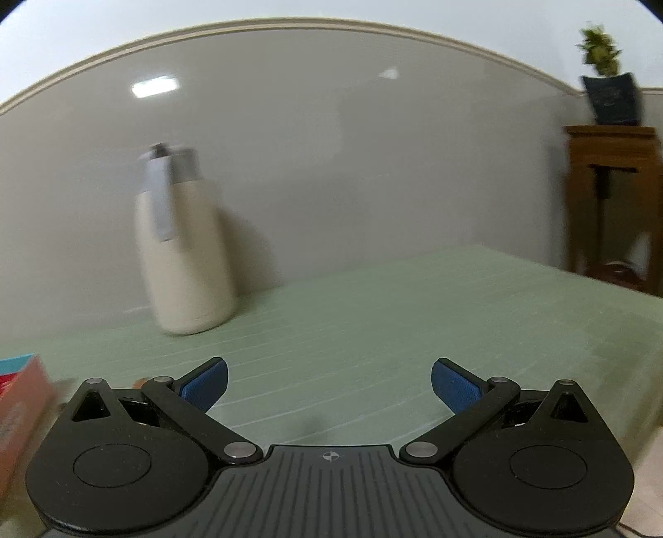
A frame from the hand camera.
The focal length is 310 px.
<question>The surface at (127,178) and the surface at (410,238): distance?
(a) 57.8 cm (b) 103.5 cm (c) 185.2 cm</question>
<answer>a</answer>
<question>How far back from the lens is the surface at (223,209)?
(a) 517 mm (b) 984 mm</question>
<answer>a</answer>
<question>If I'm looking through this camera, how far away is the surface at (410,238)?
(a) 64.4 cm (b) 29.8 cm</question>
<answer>a</answer>
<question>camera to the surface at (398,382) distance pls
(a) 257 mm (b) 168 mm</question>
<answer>a</answer>
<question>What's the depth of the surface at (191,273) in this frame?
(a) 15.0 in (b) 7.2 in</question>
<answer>a</answer>
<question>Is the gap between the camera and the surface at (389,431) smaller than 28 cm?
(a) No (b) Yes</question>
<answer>b</answer>
